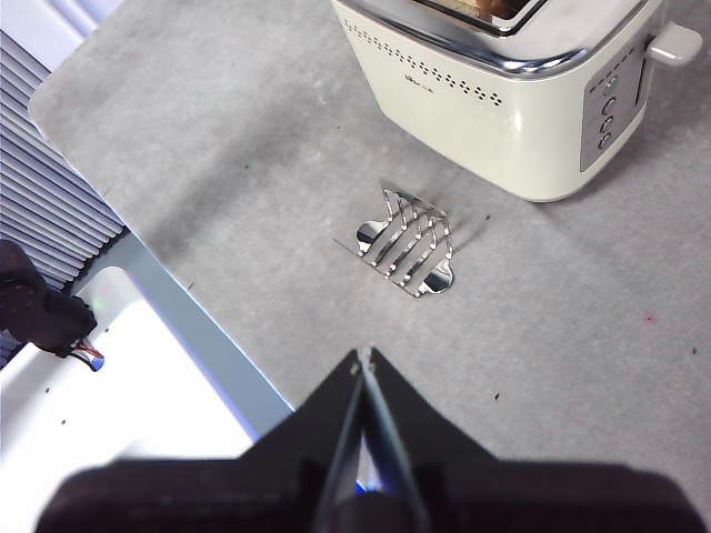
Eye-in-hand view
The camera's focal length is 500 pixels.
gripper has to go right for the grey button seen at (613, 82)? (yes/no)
yes
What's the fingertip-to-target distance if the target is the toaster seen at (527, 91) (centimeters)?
26.2
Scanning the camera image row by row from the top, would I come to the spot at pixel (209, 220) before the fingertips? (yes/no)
yes
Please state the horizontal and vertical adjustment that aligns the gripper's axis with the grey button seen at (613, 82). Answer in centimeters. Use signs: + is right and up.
[16.7, 6.4]
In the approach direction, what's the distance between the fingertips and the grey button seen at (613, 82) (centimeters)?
25.5
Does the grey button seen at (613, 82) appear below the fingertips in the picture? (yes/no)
no
